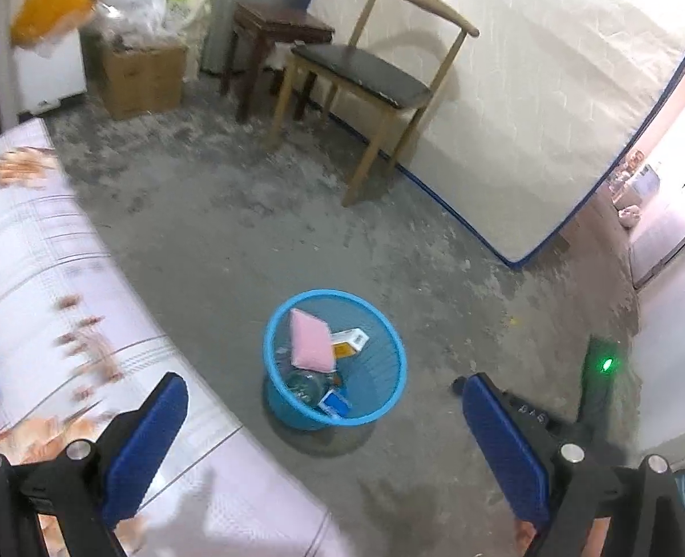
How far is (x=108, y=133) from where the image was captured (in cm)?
97.2

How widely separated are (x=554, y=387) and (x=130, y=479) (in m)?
1.321

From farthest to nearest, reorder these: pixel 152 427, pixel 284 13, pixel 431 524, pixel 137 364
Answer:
1. pixel 284 13
2. pixel 431 524
3. pixel 137 364
4. pixel 152 427

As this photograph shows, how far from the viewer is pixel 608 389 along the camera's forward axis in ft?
0.683

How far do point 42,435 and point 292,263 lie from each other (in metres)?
0.808

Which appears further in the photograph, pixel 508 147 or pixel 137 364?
pixel 508 147

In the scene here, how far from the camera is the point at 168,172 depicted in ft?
3.177

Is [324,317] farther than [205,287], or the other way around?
[205,287]

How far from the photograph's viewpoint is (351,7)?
3.905 ft

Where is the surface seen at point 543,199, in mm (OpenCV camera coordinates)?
(758, -296, 1145)

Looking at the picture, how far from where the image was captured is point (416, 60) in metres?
1.166

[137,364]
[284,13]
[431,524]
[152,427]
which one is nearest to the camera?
[152,427]

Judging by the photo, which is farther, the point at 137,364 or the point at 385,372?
the point at 385,372

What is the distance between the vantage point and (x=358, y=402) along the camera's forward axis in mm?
675

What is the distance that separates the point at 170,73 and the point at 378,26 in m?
0.846

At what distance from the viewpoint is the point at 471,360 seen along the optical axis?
3.190 ft

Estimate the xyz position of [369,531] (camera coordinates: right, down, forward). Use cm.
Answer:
(6.4, 52.7, 59.5)

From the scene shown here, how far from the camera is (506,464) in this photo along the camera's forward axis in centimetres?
7.6

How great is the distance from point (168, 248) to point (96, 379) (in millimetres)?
702

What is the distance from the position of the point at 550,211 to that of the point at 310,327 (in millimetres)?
1057

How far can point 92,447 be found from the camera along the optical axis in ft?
0.199

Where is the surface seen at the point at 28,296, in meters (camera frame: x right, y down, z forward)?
(-0.244, 0.013, 0.193)

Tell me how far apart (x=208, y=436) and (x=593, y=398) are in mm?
291
